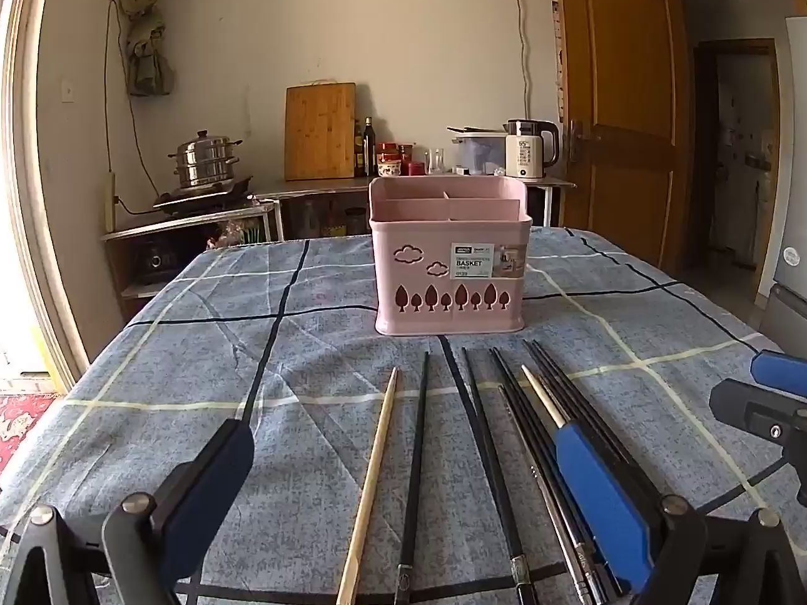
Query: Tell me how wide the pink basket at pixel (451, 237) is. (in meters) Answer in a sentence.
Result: The pink basket at pixel (451, 237) measures 0.138m across.
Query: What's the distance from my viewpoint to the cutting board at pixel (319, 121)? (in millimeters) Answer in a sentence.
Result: Measured from the camera, the cutting board at pixel (319, 121) is 1486mm away.
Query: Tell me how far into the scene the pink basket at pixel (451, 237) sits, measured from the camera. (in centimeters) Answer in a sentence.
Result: In camera coordinates, the pink basket at pixel (451, 237) has a depth of 32.9cm.
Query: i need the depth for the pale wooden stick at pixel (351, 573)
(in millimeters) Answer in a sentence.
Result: The depth of the pale wooden stick at pixel (351, 573) is 152mm.
